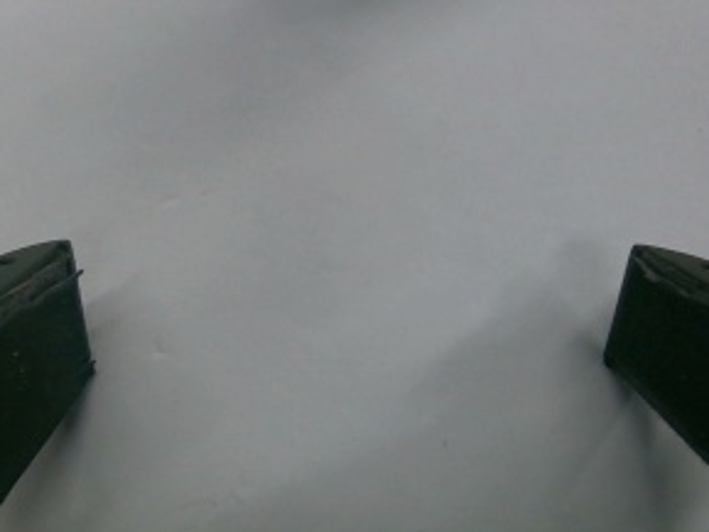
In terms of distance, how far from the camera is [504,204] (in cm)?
11.2

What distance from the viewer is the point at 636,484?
92mm

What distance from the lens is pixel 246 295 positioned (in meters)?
0.099

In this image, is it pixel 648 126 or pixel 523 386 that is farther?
pixel 648 126

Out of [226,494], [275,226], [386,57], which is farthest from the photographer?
[386,57]

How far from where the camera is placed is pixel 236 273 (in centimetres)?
10.0

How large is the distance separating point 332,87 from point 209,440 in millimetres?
80

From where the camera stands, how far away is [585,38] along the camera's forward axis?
0.135m

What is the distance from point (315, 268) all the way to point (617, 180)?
0.067 m

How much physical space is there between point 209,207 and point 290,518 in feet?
0.197

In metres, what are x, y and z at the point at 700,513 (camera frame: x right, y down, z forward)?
(0.056, 0.041, 0.091)

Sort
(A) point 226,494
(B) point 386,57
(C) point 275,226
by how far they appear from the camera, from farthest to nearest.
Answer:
1. (B) point 386,57
2. (C) point 275,226
3. (A) point 226,494

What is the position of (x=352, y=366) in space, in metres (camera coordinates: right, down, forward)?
(-0.001, 0.018, 0.095)

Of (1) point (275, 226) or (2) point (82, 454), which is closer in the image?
(2) point (82, 454)

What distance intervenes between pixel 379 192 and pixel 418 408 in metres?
0.044

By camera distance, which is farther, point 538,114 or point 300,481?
point 538,114

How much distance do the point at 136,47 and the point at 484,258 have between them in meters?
0.092

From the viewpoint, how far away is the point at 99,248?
0.328 ft

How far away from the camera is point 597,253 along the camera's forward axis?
10.9 centimetres

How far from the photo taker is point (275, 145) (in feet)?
0.372

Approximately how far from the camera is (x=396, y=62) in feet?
0.414

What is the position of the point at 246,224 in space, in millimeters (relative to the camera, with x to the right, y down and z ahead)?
(-22, -8, 105)

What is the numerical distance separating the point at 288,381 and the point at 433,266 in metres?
0.036
